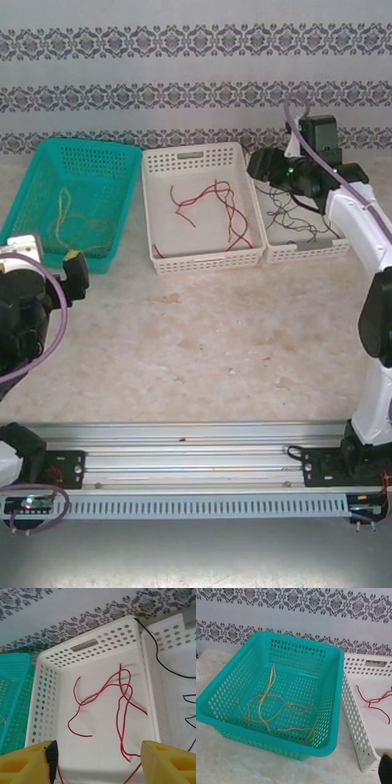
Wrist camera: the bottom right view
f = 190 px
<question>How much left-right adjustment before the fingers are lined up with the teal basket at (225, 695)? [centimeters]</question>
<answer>left: 13.4 centimeters</answer>
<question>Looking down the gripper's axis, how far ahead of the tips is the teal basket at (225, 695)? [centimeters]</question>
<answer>30.2 centimeters</answer>
